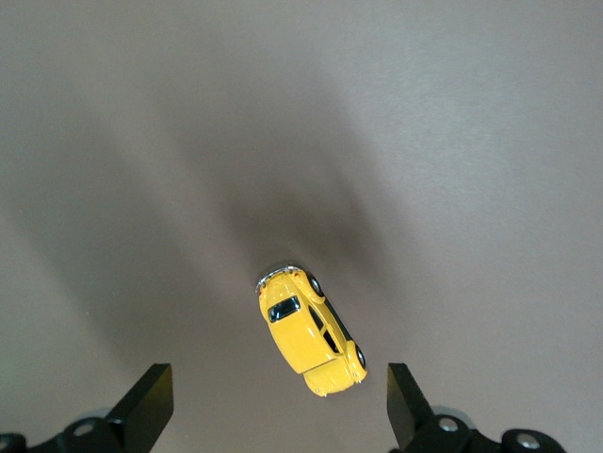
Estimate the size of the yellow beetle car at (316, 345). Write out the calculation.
Real size ~ 10.4 cm
Endpoints: (271, 272), (344, 389)
Size in pixels = sqrt((344 - 271)**2 + (389 - 272)**2) = 138 px
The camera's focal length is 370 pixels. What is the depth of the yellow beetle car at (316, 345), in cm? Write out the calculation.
Depth = focal length * real size / size in pixels = 370 * 10.4 / 138 = 27.9 cm
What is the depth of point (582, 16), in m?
0.22
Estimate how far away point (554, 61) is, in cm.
22.4
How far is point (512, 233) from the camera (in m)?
0.25
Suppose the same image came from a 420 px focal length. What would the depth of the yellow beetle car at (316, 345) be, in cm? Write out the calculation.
Depth = focal length * real size / size in pixels = 420 * 10.4 / 138 = 31.7 cm
